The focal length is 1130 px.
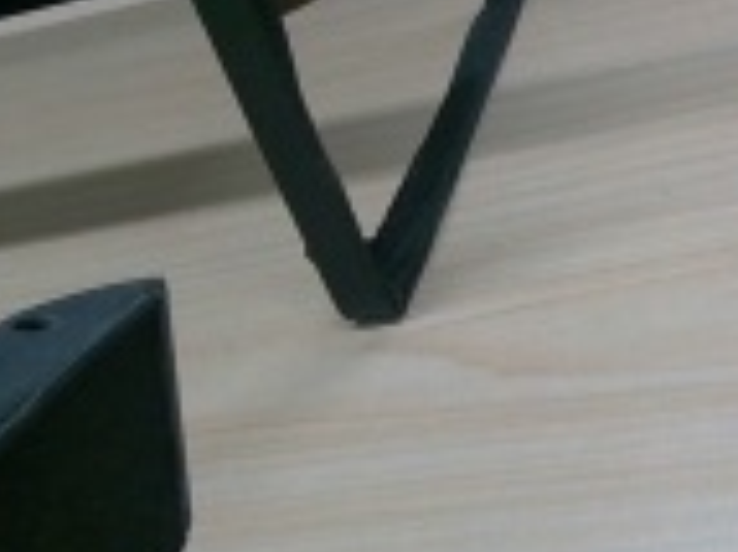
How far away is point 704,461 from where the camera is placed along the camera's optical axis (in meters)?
0.178

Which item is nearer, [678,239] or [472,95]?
[678,239]

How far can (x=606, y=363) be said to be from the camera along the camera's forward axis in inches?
8.21

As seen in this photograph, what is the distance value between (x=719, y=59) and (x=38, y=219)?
0.689 ft

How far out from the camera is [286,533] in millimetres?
204

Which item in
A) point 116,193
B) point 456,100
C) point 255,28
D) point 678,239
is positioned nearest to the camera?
point 255,28

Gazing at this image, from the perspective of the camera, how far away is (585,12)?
36.0 centimetres

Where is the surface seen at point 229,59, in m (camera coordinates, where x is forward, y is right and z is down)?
(0.213, -0.024, -0.040)

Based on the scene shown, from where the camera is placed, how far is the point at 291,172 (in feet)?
0.740

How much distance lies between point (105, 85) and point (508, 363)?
0.291m

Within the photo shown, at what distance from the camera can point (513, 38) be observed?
361 mm

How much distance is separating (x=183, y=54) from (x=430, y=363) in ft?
0.904

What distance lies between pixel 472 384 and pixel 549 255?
1.68 inches

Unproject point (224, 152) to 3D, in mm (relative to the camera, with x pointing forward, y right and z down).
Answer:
(362, -42, -38)

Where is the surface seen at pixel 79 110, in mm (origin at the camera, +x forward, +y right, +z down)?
(447, -104, -62)

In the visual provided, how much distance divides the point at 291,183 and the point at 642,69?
0.129 meters

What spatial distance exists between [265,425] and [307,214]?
43 mm

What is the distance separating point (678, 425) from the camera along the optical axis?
0.187 m

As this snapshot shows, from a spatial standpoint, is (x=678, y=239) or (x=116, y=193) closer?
(x=678, y=239)

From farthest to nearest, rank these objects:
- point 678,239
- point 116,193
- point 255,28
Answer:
point 116,193, point 678,239, point 255,28

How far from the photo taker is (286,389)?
0.790 feet

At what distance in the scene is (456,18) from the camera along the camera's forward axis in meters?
0.398
